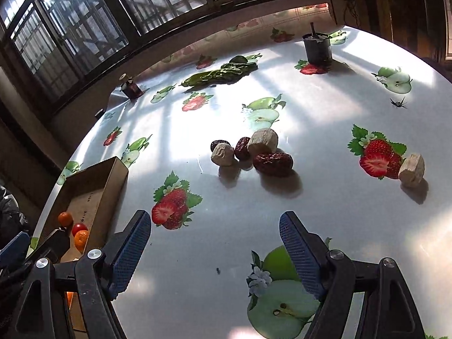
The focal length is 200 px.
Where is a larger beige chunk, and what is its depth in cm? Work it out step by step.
Position in the image: (263, 140)
Endpoints: (247, 145), (277, 138)
Apparent span = √((277 - 247)² + (145 - 138)²) = 31 px
Real span ≈ 3.7 cm
Distance = focal length · real span / apparent span = 200 · 3.7 / 31 = 23.9 cm
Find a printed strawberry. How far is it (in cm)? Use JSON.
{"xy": [375, 163], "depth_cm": 17.0}
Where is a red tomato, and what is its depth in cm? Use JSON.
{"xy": [79, 226], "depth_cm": 26.1}
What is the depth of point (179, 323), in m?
0.14
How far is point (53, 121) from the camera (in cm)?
156.1
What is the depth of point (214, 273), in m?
0.17
